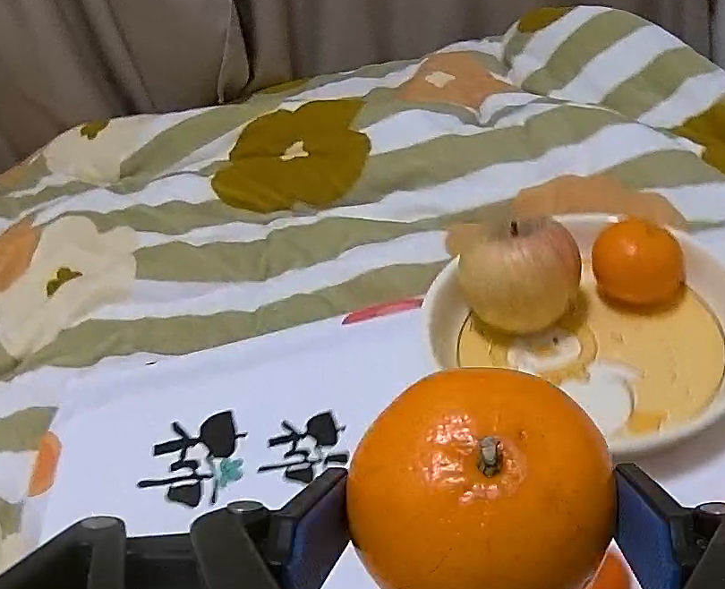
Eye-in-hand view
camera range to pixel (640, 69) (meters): 1.01
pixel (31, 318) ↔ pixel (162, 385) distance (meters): 0.56
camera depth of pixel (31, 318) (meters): 0.89
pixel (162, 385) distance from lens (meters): 0.45
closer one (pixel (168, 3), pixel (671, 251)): pixel (671, 251)
